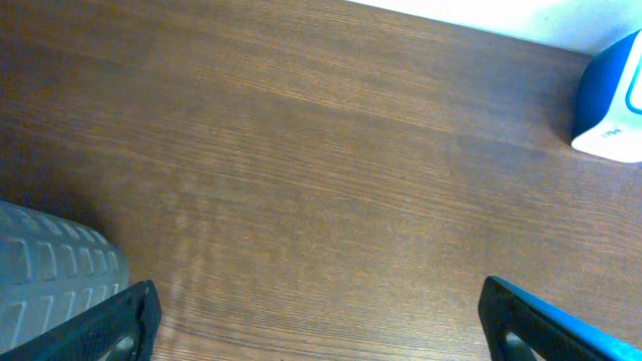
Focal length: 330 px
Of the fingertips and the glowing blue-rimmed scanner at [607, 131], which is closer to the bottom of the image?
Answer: The fingertips
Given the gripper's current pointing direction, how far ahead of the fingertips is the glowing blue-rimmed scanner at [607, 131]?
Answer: Roughly 27 cm
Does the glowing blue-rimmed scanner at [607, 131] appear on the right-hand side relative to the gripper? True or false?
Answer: True
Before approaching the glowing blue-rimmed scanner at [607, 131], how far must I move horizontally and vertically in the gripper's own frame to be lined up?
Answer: Right: 31 cm, down: 3 cm
